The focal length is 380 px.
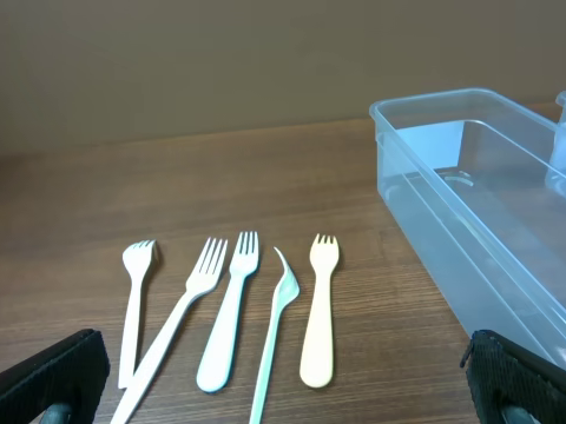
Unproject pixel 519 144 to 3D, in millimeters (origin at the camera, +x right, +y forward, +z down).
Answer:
(228, 363, -65)

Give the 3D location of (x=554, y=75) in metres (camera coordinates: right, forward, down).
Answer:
(0.418, 0.577, -0.210)

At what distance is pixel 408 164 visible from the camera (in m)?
0.31

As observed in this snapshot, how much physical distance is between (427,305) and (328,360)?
0.10 metres

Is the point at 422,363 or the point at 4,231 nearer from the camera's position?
the point at 422,363

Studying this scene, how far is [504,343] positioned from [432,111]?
0.36 m

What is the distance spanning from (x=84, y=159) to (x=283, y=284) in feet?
1.37

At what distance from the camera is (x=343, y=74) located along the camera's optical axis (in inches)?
22.40

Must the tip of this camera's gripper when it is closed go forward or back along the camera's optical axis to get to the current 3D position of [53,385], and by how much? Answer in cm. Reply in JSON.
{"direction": "back", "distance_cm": 2.0}

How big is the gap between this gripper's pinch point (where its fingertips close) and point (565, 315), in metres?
0.15

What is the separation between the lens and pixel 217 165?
526mm

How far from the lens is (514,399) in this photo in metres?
0.08

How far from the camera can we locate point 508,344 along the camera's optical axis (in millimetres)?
80

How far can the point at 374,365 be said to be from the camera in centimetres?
26.4

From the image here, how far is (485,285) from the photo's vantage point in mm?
232

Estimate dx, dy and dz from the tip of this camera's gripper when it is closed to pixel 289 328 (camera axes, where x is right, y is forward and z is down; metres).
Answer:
(0.004, 0.201, 0.056)

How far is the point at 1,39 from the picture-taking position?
1.740 feet

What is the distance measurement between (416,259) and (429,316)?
0.06 meters

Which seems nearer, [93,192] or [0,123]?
[93,192]

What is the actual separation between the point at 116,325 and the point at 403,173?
27.3cm

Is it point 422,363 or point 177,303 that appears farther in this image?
point 177,303

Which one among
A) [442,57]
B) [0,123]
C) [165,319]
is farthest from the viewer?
[0,123]

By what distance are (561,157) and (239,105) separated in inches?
16.72

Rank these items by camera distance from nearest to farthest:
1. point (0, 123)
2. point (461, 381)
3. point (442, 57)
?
point (461, 381)
point (442, 57)
point (0, 123)

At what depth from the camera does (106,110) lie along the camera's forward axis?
1.942 ft

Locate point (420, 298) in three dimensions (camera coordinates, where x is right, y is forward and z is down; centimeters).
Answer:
(11.1, 30.6, 7.0)

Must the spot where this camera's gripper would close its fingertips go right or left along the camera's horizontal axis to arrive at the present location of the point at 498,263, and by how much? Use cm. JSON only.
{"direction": "right", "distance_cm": 11.7}
